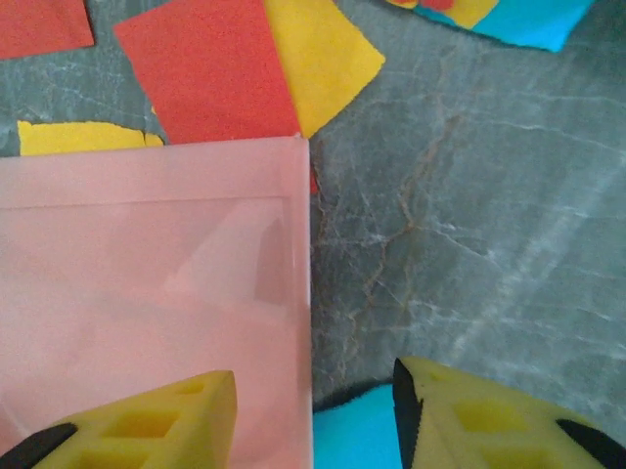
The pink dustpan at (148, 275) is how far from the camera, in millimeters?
123

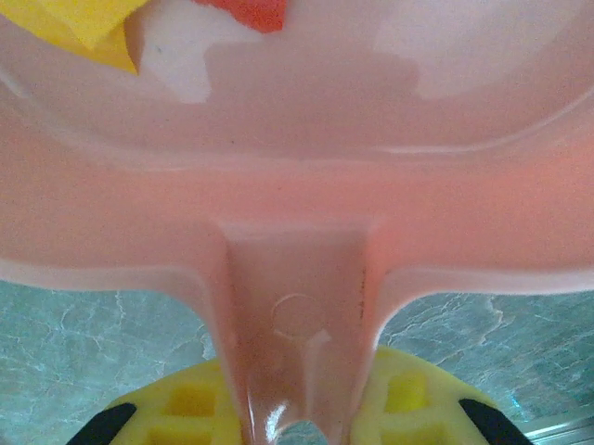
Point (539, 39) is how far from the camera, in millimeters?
65

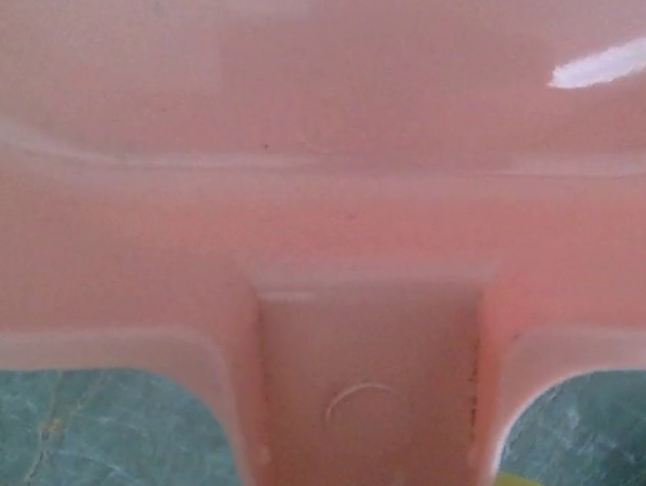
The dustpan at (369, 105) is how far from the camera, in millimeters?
74

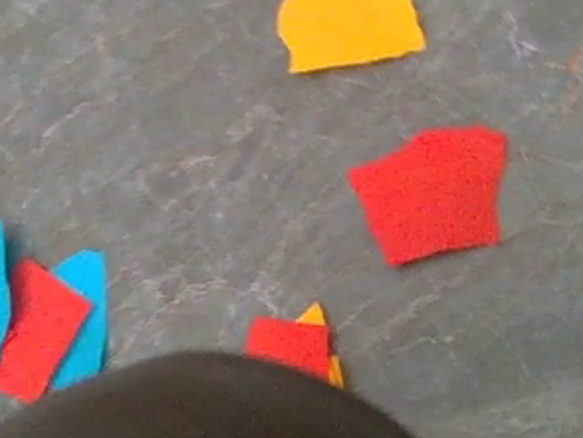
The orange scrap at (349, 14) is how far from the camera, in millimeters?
353

